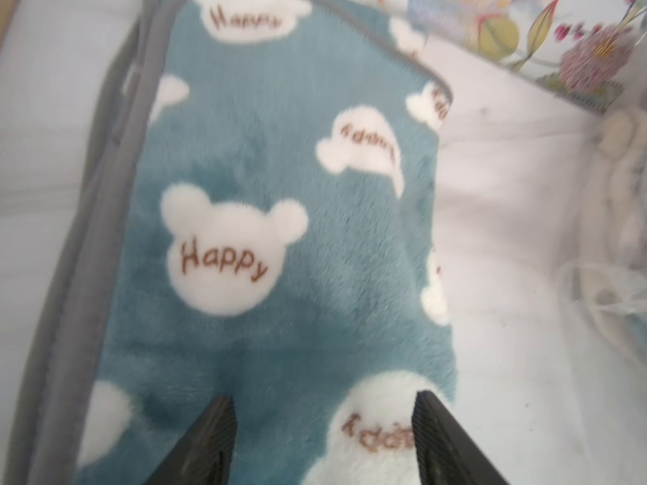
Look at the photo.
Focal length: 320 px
How far off is the surface at (642, 68) from the surface at (118, 483)? Use cm. 61.0 centimeters
the depth at the surface at (103, 466)? Use cm. 11.5 centimeters
From the viewpoint of this shot, is the surface at (118, 483) under 30 centimeters away? (Y/N) Y
How far away from the viewer does the surface at (556, 246) sit? Use cm. 29.1 centimeters
is the surface at (553, 261) behind the surface at (185, 188) depth-wise
(Y/N) Y
How big is the depth gap between the surface at (642, 68) and the surface at (183, 168)? Use cm. 23.6 centimeters
